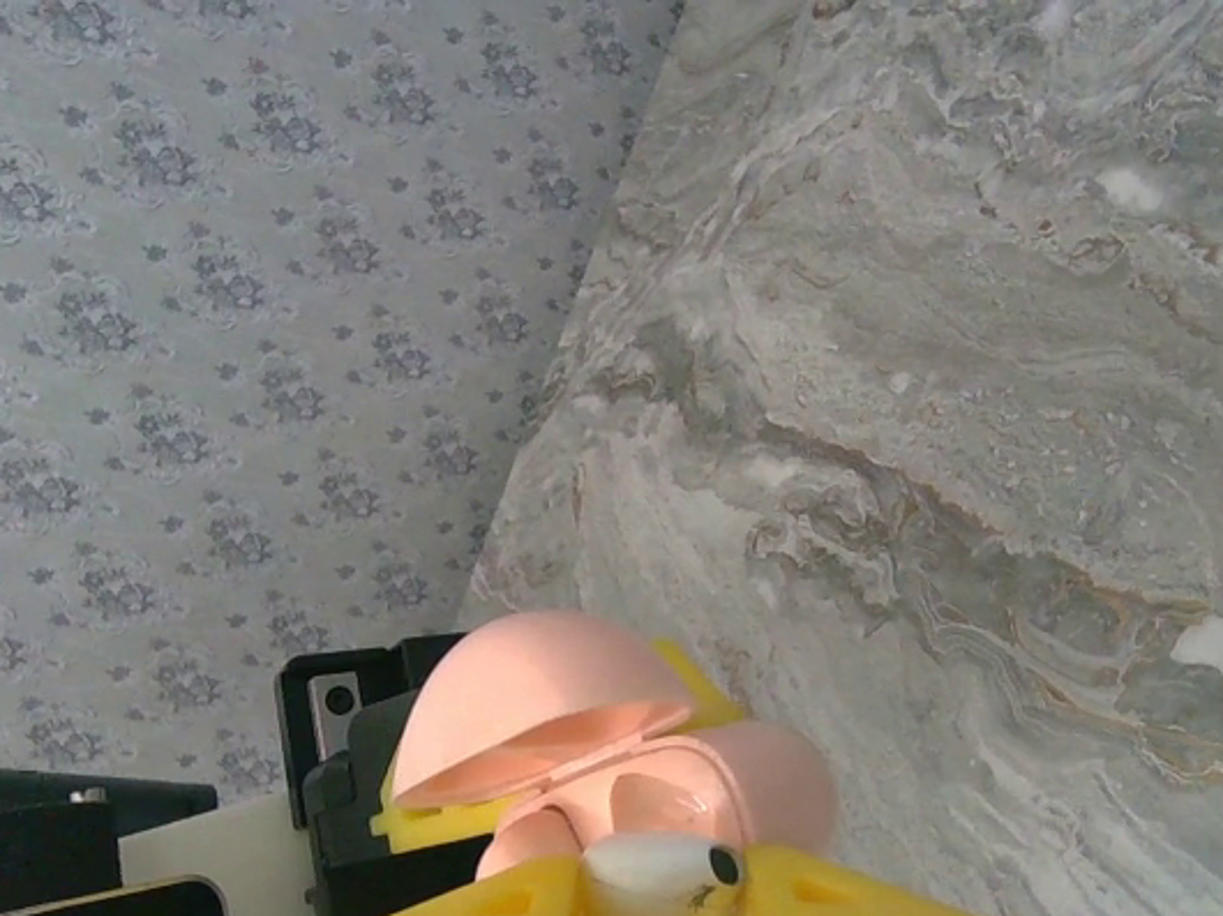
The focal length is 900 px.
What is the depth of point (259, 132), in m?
0.610
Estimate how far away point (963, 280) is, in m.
0.393
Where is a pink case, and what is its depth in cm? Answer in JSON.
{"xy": [554, 709], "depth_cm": 9.8}
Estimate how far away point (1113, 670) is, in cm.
29.6
